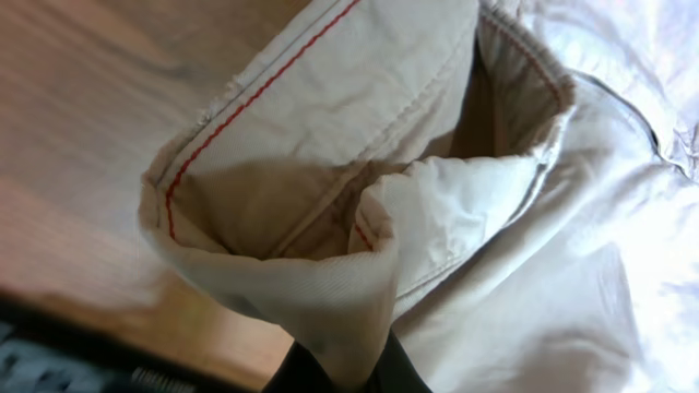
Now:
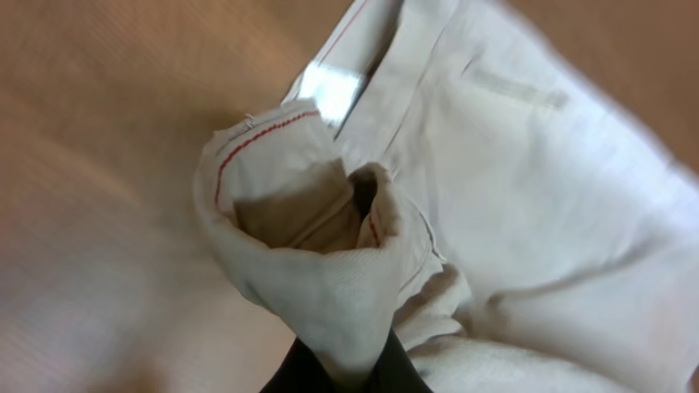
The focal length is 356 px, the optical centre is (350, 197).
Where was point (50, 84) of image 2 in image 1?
out of view
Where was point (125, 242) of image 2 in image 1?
[131, 120]
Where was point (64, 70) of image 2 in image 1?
out of view
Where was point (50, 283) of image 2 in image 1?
[60, 175]
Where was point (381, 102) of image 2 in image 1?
out of view
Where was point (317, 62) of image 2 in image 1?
out of view
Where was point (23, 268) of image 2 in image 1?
[22, 158]
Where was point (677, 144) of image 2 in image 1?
out of view
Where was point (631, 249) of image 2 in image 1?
out of view
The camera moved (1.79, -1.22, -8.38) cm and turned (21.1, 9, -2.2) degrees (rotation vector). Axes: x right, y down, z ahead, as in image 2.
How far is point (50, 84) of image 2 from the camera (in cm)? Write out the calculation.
Same point in image 1: out of view, so can't triangulate
Depth ≈ 23.5 cm
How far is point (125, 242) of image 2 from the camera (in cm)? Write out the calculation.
Same point in image 1: (131, 120)
Lens distortion: small
With the camera's turn undone = (131, 120) rotated by (-21.1, -9, 2.2) degrees = (50, 241)
Disparity in x = 50 − 125 = -75 px
Pixels from centre = 50 − 350 = -300 px
Depth = (focal length × move right − pixels from centre × move ahead) / disparity = (356 × 1.79 − (-300) × (-8.38)) / (-75) = (637.24 − 2514) / (-75) = -1876.76 / (-75) = 25.0 cm
